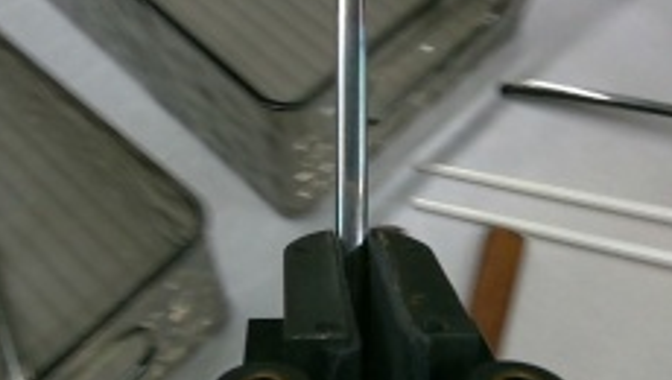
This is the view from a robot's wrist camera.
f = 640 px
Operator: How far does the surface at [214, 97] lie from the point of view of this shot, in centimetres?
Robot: 22.2 cm
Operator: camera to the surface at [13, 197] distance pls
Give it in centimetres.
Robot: 25.9 cm
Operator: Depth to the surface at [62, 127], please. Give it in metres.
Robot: 0.236 m
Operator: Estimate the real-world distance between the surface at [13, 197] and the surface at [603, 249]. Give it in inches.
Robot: 9.5 in
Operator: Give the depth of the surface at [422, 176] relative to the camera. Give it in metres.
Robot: 0.268 m
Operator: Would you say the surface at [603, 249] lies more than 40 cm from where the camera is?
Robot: no
